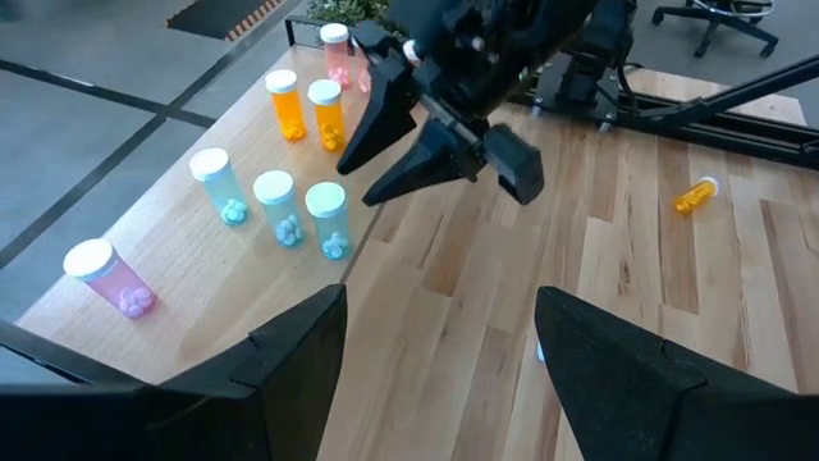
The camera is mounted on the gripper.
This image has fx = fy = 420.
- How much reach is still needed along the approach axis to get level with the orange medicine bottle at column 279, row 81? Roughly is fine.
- About 28 cm, forward only.
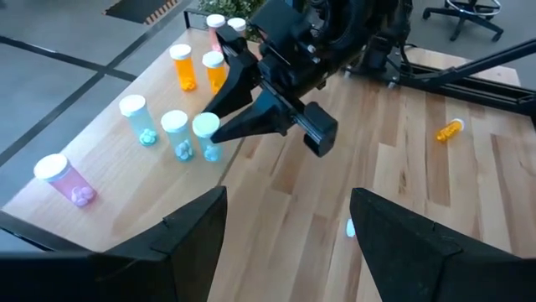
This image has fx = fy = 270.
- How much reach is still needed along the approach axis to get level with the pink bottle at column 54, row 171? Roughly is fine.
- About 12 cm, forward only.
